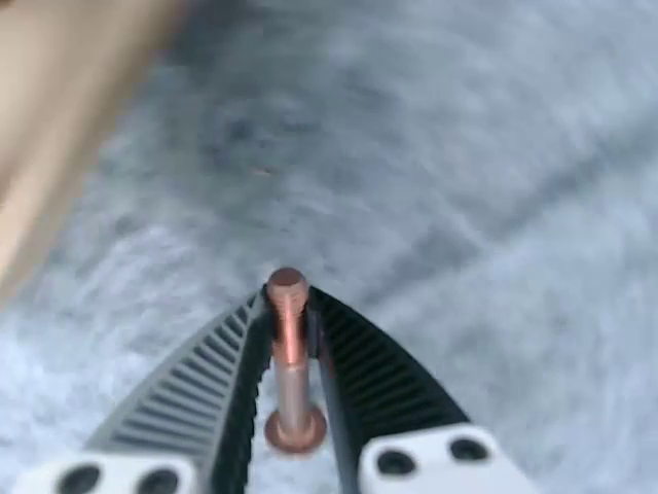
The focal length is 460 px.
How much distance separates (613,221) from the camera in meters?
0.128

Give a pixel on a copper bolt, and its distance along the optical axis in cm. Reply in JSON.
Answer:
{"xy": [290, 355], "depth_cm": 12.1}

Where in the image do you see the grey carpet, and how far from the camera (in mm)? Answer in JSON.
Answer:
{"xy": [463, 154], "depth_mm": 119}

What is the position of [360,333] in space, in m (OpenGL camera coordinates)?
(0.007, -0.019, -0.106)

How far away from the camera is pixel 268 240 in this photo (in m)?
0.135

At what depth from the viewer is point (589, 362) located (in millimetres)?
156

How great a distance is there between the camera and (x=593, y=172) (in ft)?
0.396

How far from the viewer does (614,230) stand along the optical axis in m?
0.130

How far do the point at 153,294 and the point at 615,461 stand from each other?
7.42 inches

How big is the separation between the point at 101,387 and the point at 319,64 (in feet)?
0.427

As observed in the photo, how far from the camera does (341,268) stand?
13.7 centimetres

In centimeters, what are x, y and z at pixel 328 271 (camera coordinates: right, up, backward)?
(0.0, -0.6, -13.8)

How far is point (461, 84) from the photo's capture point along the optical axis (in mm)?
111

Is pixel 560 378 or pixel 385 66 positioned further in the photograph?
pixel 560 378

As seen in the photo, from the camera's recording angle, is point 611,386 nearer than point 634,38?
No

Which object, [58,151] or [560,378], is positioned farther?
[560,378]

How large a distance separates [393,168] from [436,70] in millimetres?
25

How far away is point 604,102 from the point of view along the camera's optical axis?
112 millimetres
